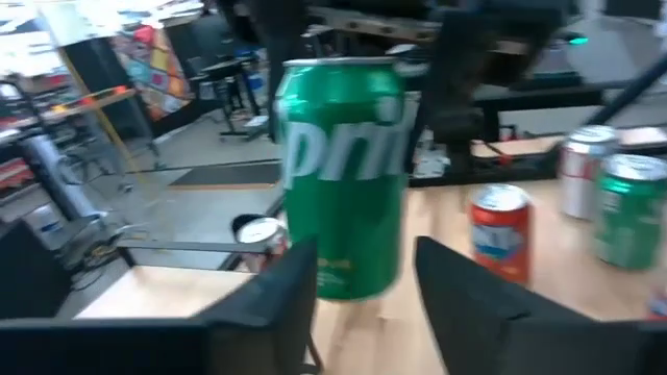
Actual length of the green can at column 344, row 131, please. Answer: I'd put the green can at column 344, row 131 at 4.5 inches.
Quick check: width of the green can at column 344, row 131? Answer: 2.3 inches
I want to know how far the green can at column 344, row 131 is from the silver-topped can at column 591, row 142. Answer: I get 17.2 inches.
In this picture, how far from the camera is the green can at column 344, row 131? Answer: The green can at column 344, row 131 sits about 5.6 inches away.
